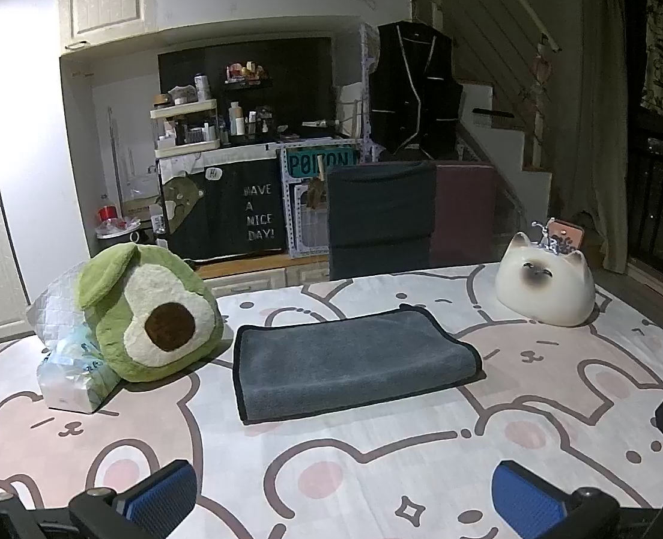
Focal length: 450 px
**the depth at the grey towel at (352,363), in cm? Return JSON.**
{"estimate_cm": 57}

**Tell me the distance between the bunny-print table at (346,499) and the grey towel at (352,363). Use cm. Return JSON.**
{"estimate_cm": 21}

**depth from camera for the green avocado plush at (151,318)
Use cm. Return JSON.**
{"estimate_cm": 55}

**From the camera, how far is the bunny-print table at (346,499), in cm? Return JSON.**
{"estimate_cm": 38}

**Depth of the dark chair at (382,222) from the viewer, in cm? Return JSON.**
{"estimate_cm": 148}

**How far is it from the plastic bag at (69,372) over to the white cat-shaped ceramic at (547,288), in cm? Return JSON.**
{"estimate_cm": 70}

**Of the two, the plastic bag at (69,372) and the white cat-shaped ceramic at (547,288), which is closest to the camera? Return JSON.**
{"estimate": "plastic bag"}

